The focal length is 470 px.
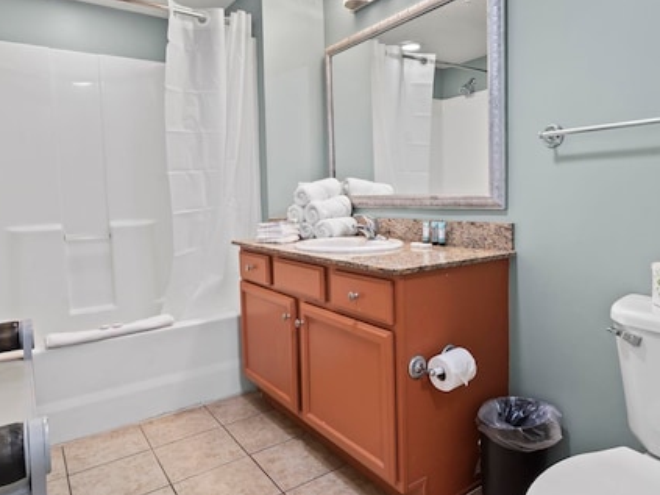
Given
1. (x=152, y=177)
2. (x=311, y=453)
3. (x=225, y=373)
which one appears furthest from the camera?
(x=152, y=177)

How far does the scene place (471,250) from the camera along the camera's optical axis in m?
1.71

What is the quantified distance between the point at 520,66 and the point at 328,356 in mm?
1231

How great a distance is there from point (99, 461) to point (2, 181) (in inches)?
60.6

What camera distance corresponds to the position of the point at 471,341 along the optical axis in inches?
61.9

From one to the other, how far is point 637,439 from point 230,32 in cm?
248

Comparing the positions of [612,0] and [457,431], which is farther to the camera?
[457,431]

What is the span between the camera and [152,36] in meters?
3.01

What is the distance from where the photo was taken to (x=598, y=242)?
141 cm

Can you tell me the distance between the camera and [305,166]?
269cm

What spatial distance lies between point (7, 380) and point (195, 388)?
0.92m

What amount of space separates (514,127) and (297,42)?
144 centimetres

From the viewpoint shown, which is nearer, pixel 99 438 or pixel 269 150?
pixel 99 438

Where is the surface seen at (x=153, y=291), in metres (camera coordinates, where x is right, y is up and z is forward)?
(-1.06, -0.26, 2.96)

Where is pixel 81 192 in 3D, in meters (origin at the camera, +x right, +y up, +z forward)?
(-1.39, 0.31, 2.75)

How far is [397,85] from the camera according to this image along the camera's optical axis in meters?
2.11

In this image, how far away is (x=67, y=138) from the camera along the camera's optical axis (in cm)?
269

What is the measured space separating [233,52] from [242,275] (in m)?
1.19

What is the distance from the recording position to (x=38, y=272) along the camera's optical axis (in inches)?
105

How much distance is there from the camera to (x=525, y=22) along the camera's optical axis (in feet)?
5.06

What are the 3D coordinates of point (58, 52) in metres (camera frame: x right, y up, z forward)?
(-1.46, 1.06, 2.61)

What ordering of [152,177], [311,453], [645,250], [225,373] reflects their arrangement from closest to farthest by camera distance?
[645,250] → [311,453] → [225,373] → [152,177]

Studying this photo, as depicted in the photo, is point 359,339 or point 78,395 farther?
point 78,395
